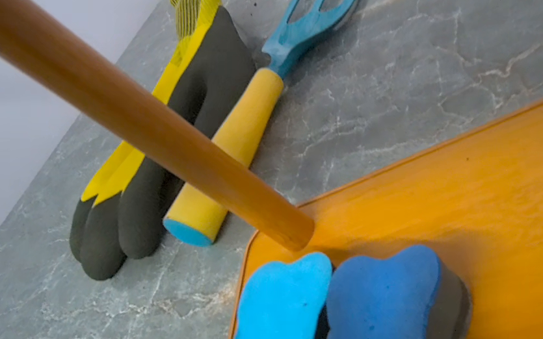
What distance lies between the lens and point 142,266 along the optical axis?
28.0 centimetres

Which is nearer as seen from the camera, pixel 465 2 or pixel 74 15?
pixel 465 2

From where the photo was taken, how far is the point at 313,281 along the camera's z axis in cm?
13.6

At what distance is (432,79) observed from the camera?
189mm

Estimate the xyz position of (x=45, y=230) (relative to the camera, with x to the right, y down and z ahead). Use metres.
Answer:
(-0.182, 0.051, 0.433)

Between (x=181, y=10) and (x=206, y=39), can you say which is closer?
(x=206, y=39)

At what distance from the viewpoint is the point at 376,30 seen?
9.61 inches

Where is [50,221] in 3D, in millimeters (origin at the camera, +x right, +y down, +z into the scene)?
(-181, 44, 438)

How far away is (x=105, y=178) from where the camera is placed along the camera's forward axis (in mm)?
324

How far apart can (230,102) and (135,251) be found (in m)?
0.095

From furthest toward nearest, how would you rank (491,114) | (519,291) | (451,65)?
(451,65)
(491,114)
(519,291)

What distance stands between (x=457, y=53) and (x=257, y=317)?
0.444 ft

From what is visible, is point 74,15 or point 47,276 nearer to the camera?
point 47,276

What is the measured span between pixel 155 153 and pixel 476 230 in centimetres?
10.3

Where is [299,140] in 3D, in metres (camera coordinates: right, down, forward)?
(0.017, -0.014, 0.238)

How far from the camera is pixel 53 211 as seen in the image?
44.7 cm

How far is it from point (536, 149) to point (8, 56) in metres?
0.147

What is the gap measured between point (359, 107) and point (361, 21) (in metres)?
0.071

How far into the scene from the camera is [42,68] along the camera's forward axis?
12.8 cm

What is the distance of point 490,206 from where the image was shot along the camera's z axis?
0.130 m

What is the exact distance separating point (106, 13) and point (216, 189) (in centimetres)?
53.0

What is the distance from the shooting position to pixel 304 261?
0.144 meters

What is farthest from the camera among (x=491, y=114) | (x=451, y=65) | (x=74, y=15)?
(x=74, y=15)
